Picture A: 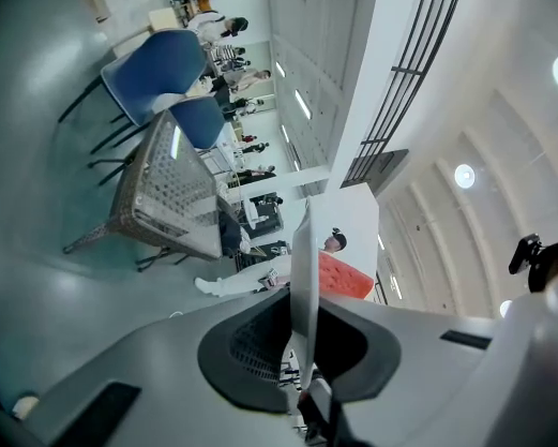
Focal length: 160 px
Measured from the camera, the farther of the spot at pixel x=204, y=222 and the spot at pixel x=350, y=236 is the spot at pixel x=350, y=236.
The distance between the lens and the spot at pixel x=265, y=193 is 3.36 m.
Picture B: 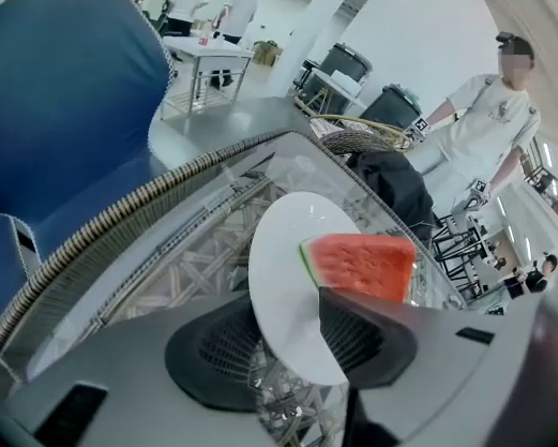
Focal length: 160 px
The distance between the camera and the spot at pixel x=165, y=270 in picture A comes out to 1.21 m.
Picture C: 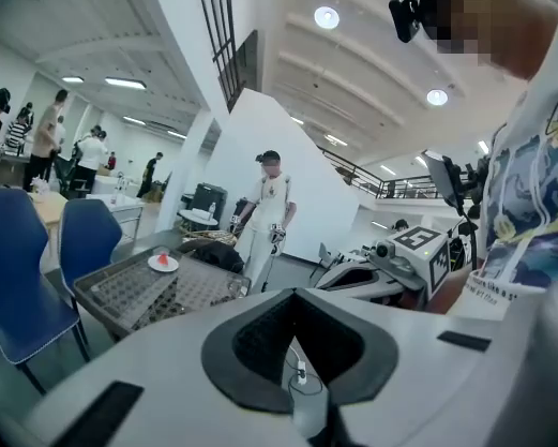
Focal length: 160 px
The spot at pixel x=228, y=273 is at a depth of 0.96 m.
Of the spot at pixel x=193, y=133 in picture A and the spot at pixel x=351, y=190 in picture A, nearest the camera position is the spot at pixel x=193, y=133 in picture A.
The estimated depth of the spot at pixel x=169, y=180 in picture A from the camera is 0.62 m.
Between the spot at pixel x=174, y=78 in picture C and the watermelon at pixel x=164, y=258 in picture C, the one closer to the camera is the watermelon at pixel x=164, y=258 in picture C.
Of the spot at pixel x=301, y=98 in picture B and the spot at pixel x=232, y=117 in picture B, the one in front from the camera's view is the spot at pixel x=232, y=117 in picture B.
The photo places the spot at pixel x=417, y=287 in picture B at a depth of 0.21 m.
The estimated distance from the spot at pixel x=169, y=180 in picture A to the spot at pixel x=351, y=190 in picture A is 4.35 m.
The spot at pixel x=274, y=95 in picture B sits 1.81 m from the camera.
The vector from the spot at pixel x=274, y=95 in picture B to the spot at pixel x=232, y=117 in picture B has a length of 0.96 m.
